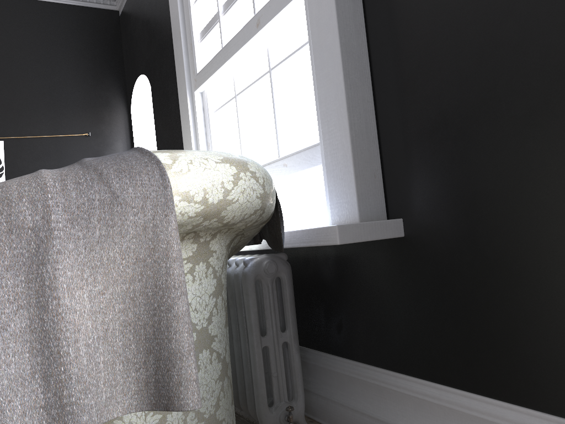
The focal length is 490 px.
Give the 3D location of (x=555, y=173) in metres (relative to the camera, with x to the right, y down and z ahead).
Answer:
(0.72, -0.13, 1.28)

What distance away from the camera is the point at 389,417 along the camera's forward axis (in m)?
1.90

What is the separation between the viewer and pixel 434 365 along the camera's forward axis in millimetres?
1705

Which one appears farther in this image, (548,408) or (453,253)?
(453,253)

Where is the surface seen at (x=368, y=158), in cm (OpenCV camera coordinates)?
(32, -24, 183)

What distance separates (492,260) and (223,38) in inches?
80.0

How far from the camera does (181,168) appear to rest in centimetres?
107

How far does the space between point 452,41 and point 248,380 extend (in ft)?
5.15

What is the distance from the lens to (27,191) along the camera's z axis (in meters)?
0.89

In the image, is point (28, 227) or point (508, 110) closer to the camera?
point (28, 227)

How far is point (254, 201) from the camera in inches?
49.4

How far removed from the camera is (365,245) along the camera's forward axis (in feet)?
6.51

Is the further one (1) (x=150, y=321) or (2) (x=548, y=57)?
(2) (x=548, y=57)

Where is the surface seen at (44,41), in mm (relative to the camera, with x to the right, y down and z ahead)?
(-2393, -1819, 4929)

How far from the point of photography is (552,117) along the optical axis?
50.3 inches

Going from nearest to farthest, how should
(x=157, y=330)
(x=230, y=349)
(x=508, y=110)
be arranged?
(x=157, y=330) → (x=508, y=110) → (x=230, y=349)

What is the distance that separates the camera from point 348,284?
210cm

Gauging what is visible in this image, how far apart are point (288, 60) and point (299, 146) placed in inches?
16.5

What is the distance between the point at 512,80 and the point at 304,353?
1597 millimetres

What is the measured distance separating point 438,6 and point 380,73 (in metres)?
0.32

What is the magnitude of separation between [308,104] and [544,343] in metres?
1.36

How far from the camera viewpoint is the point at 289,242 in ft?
6.31

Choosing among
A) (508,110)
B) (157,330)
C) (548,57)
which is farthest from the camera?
(508,110)
